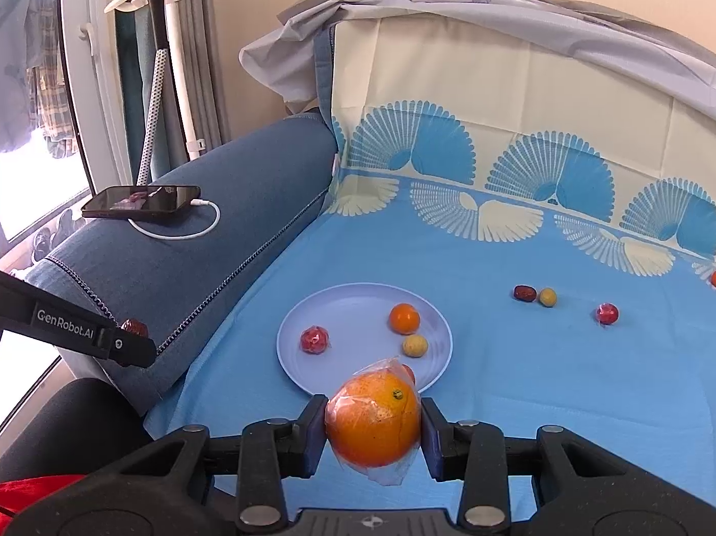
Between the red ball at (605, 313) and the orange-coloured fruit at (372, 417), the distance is 482 mm.
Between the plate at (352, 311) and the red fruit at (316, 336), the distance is 78 mm.
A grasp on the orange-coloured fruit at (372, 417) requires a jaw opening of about 32 mm.
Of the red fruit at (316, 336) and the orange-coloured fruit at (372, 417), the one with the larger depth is the red fruit.
